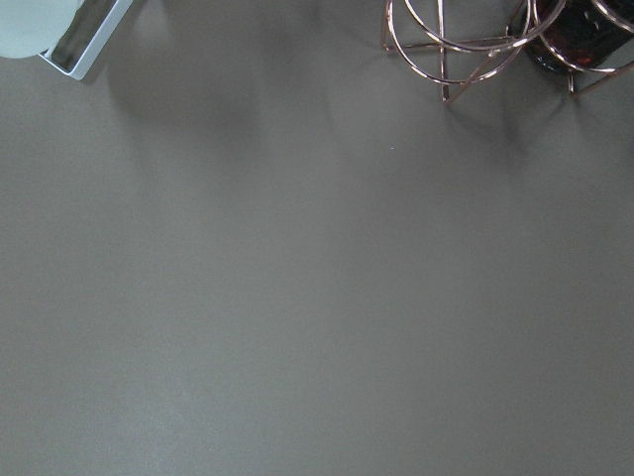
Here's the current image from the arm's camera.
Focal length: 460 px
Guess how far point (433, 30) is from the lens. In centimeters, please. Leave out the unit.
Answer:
33.9
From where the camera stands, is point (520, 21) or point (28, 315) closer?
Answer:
point (520, 21)
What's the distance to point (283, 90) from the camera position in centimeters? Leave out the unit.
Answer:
35.3
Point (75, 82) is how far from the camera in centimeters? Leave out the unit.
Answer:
36.8
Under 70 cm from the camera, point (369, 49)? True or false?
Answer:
True.
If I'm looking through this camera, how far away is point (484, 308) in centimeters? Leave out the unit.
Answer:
35.0
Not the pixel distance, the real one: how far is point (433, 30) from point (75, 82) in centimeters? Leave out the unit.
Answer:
28.2
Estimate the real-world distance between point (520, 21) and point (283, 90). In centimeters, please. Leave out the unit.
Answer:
17.5
